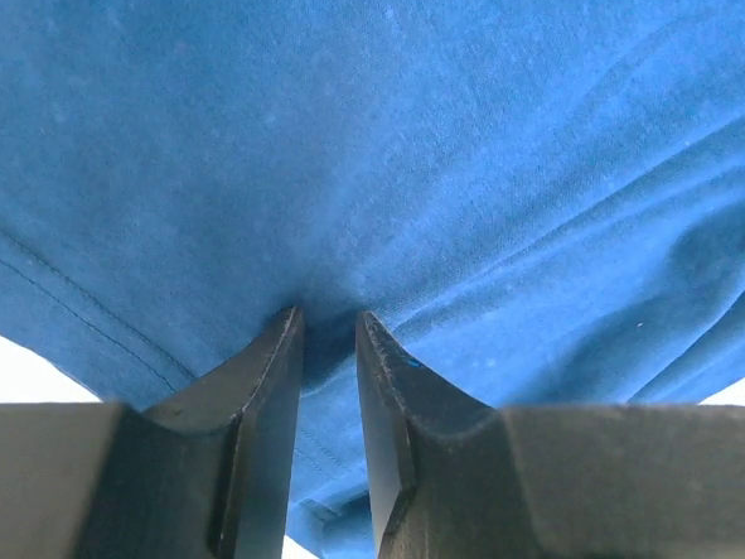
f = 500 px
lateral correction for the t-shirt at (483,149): Right.
